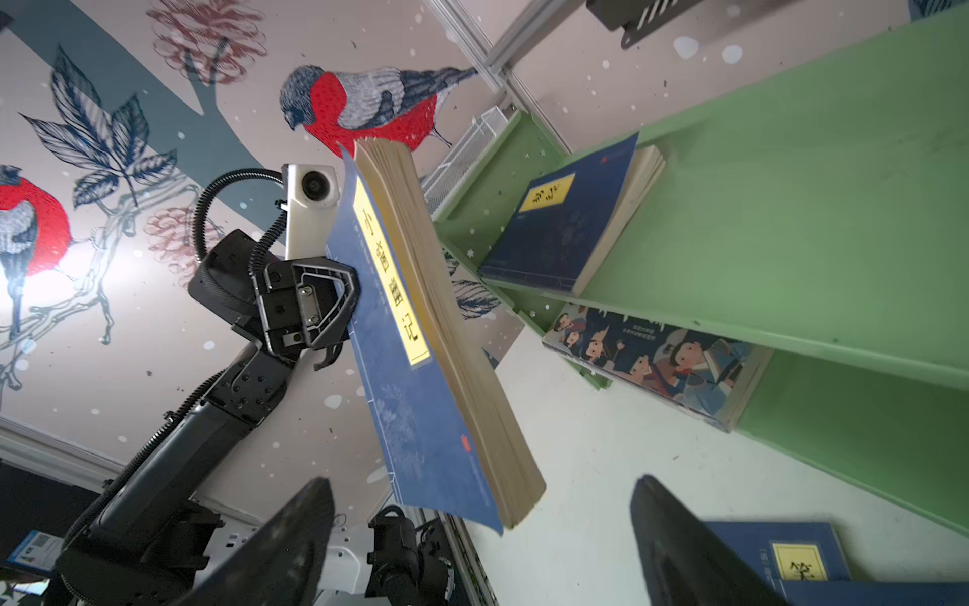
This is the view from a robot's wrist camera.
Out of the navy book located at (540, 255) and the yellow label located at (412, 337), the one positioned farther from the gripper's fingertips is the navy book.
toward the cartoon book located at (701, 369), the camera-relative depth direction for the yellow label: farther
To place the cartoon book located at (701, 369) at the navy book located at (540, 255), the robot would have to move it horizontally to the left in the image.
